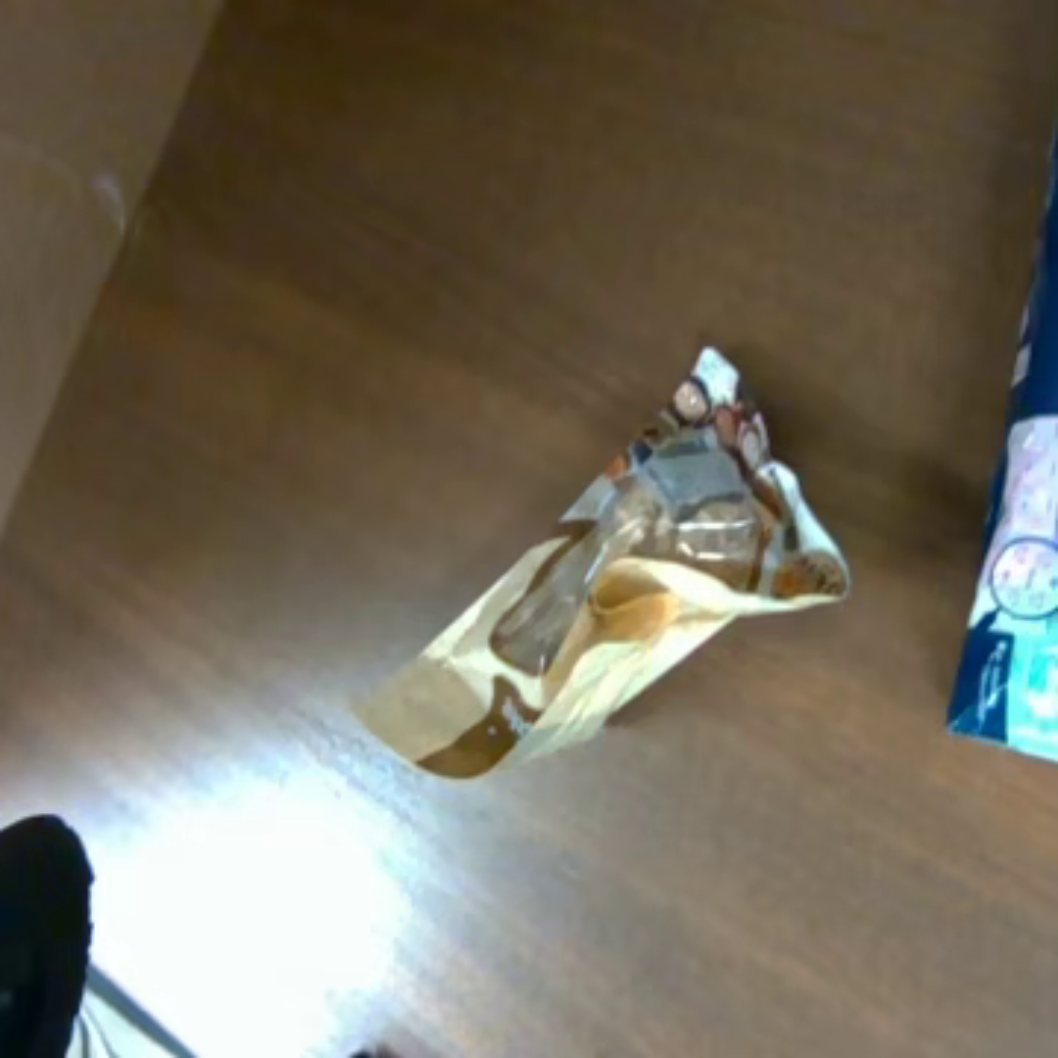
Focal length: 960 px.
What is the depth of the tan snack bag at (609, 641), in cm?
38.1
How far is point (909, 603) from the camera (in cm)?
38.7
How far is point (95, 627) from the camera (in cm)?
53.6
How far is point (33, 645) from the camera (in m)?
0.551
